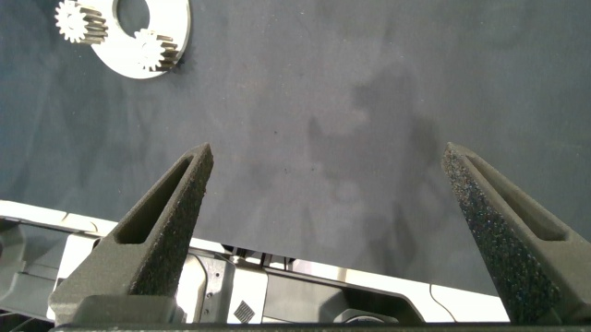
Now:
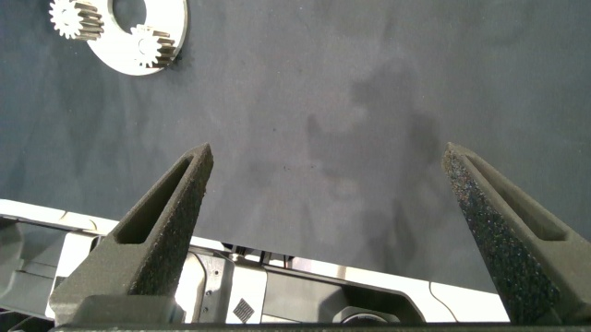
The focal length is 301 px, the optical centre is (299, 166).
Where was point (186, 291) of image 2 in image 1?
[187, 294]
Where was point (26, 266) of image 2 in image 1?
[28, 267]
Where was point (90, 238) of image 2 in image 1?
[92, 240]
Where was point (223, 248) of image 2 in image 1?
[223, 250]
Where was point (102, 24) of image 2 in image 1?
[106, 28]
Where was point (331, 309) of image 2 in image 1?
[332, 311]
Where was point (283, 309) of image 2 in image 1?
[283, 311]
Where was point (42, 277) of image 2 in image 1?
[45, 278]
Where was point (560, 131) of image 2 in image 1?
[558, 134]
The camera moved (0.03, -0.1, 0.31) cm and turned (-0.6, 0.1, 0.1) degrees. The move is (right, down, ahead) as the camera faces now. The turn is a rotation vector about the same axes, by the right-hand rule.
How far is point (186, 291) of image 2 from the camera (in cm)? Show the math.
In image 1: (187, 294)
Lens distortion: small
Without the rotation = (187, 294) rotated by (0.6, -0.1, -0.1) degrees = (187, 291)
Parallax in x = 187 - 186 = 1 px, too small to triangulate
Depth by eye ≈ 47.7 cm
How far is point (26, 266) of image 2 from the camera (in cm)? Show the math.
In image 1: (28, 267)
Lens distortion: small
Without the rotation = (28, 267) rotated by (0.6, -0.1, -0.1) degrees = (28, 264)
Parallax in x = 28 - 26 = 2 px, too small to triangulate
Depth by eye ≈ 50.5 cm
